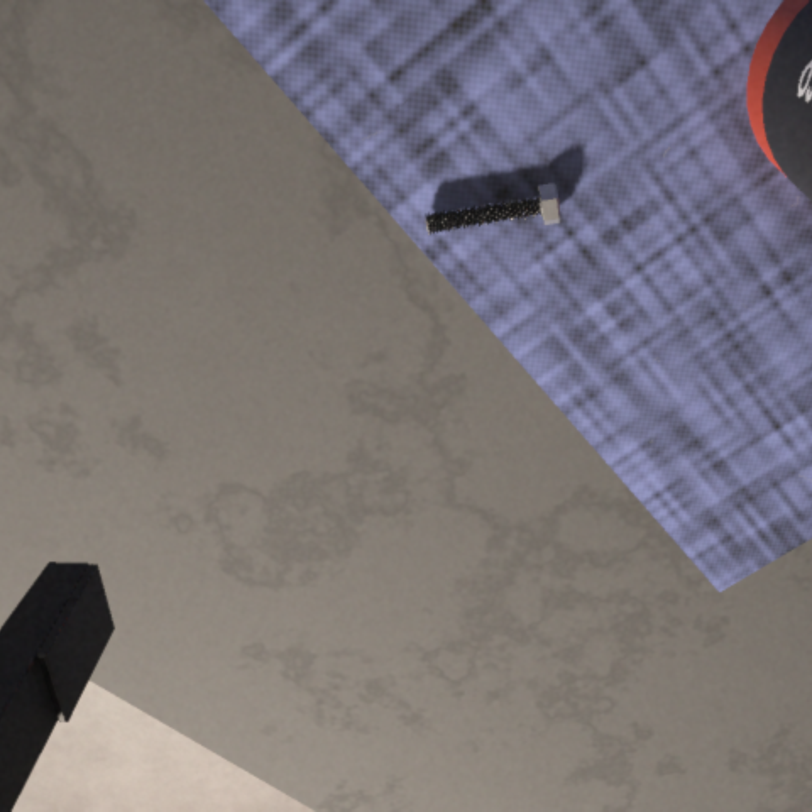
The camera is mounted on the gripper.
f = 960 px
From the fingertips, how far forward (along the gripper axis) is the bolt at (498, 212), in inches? approx. 5.5 inches
